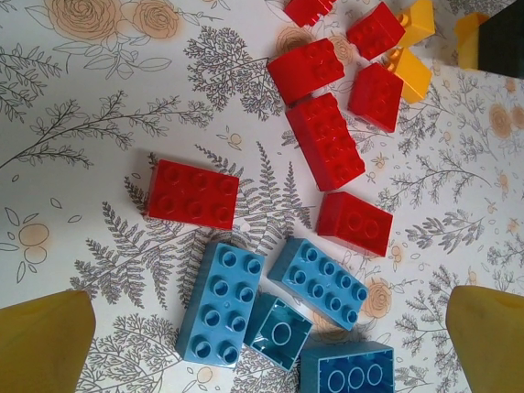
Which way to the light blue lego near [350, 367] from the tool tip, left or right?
right
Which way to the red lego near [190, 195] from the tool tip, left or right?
left
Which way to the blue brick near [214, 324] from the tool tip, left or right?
left
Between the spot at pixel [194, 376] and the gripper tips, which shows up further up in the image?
the gripper tips
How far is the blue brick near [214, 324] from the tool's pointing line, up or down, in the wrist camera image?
0.084 meters down
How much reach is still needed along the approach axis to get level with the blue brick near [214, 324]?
0.066 meters
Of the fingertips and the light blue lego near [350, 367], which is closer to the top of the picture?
the fingertips
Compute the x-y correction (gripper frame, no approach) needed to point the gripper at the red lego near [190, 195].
0.043 meters left, 0.025 meters down
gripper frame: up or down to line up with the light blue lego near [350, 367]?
down
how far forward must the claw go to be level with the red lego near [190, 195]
0.103 meters
